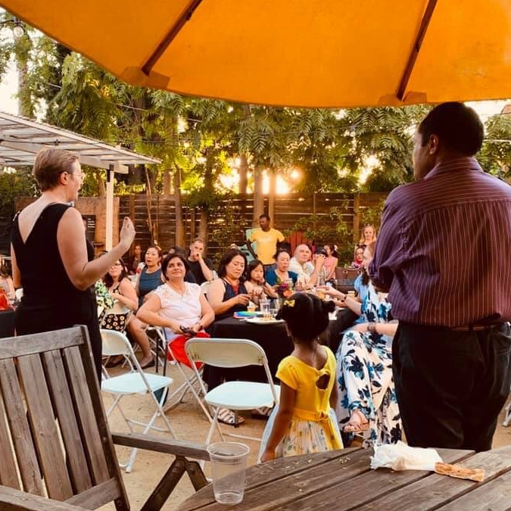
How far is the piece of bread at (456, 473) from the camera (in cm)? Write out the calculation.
Edge pixels: (434, 467), (485, 477)
Real span ≈ 13.8 cm
Apparent span = √((485 - 434)² + (477 - 467)²) = 52 px
Focal length ≈ 600 px
Distance = focal length × real span / apparent span = 600 × 13.8 / 52 = 159.2 cm
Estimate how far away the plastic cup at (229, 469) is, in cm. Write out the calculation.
Edge pixels: (228, 441), (228, 505)
Real span ≈ 15.5 cm
Apparent span = 505 - 441 = 64 px
Distance = focal length × real span / apparent span = 600 × 15.5 / 64 = 145.3 cm
